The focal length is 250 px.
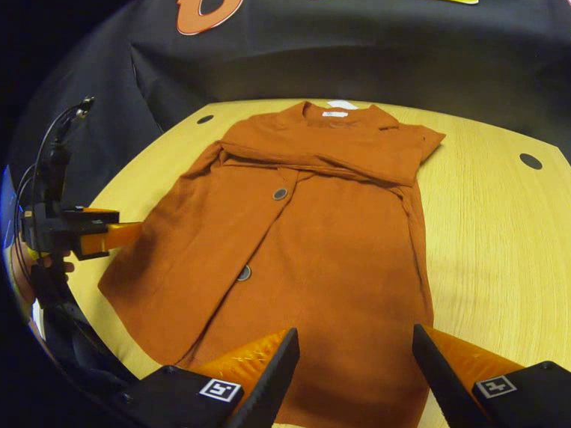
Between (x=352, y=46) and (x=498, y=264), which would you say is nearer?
(x=498, y=264)

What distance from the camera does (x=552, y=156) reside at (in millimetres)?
276

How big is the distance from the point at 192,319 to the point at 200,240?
0.390ft

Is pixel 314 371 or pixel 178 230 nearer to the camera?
pixel 314 371

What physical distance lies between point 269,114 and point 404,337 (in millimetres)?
567

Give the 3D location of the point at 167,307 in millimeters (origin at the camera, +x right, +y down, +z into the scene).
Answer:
(-151, 119, 245)

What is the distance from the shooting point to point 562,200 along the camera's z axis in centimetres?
20.3

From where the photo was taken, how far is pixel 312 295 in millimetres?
218

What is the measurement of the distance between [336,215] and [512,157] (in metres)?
0.391

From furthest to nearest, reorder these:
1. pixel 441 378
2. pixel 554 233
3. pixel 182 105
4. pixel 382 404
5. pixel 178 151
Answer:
1. pixel 182 105
2. pixel 178 151
3. pixel 554 233
4. pixel 382 404
5. pixel 441 378

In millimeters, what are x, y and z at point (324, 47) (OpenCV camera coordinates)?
(51, -436, 429)

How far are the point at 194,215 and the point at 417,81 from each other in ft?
1.779

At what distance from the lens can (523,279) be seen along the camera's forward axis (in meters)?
0.160

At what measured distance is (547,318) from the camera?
0.115 metres

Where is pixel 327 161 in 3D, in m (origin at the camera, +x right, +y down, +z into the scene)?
(0.056, -0.083, 0.329)

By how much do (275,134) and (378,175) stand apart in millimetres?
257

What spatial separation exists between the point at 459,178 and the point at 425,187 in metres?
0.069

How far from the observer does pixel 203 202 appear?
1.202ft

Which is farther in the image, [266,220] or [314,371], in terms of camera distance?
[266,220]

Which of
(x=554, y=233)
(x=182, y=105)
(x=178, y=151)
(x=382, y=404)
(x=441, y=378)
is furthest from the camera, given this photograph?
(x=182, y=105)

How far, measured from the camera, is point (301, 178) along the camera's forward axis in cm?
34.4

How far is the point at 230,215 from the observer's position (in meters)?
0.325

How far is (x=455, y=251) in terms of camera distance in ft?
0.705
